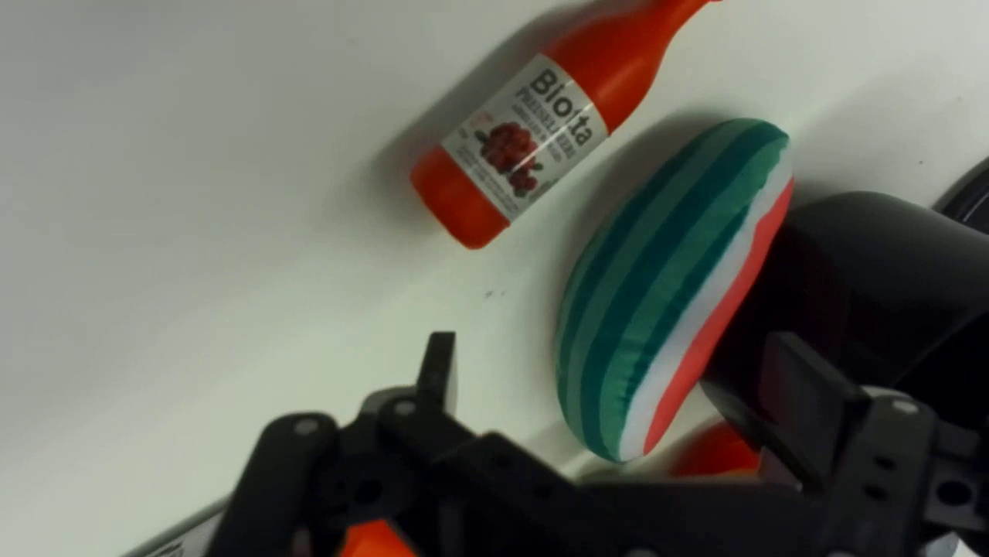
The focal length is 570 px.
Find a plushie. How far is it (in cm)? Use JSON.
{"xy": [657, 294], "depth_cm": 17.2}
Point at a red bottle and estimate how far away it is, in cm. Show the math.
Position in the image: (533, 131)
Opposite edges: (530, 61), (602, 142)
Size in the image = √((602 − 530)² + (142 − 61)²) = 108 px
Physical size ≈ 3.0 cm
Distance = focal length × physical size / size in the image = 570 × 3.0 / 108 = 15.8 cm
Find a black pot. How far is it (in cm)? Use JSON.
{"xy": [858, 255], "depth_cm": 18.2}
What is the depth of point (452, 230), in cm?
16.3
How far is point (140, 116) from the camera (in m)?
0.156
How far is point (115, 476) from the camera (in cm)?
20.1
